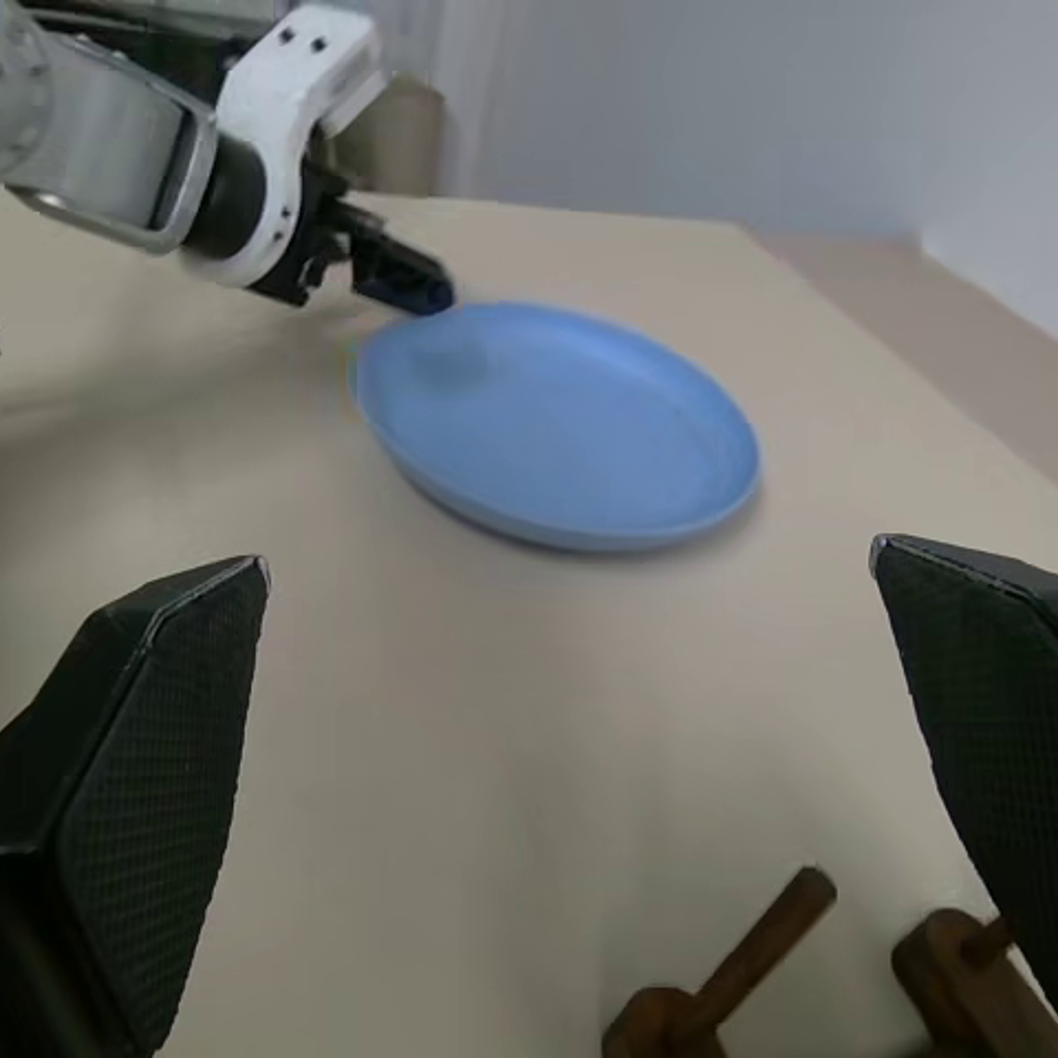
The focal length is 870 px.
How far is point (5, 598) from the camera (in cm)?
29.4
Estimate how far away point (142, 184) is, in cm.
31.2
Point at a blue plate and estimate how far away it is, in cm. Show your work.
Pixel: (549, 424)
Endpoints: (353, 378), (755, 478)
Size in pixels = √((755 - 353)² + (478 - 378)²) = 414 px
Physical size ≈ 19.2 cm
Depth = focal length · physical size / size in pixels = 870 · 19.2 / 414 = 40.3 cm
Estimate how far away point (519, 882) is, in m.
0.246
